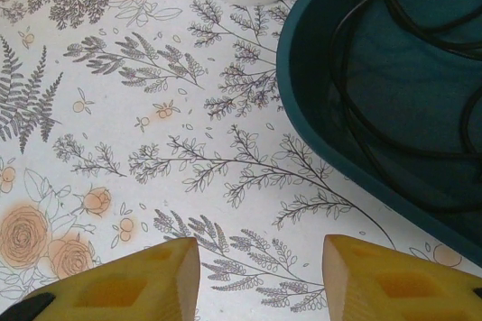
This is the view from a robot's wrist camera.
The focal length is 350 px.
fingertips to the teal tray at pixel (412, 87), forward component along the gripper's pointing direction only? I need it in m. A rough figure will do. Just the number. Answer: 0.11
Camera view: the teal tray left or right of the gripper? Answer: right
